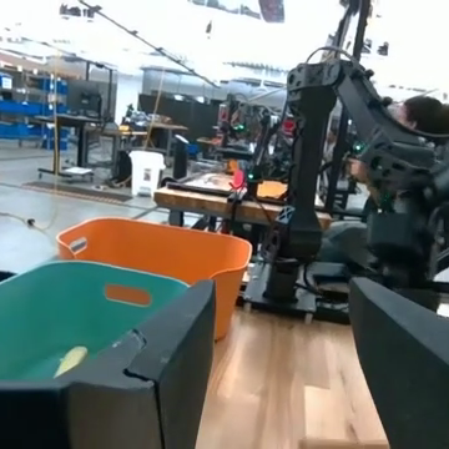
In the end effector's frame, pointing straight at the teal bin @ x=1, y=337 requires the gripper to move down.
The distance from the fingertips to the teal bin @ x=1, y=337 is 40.7cm.
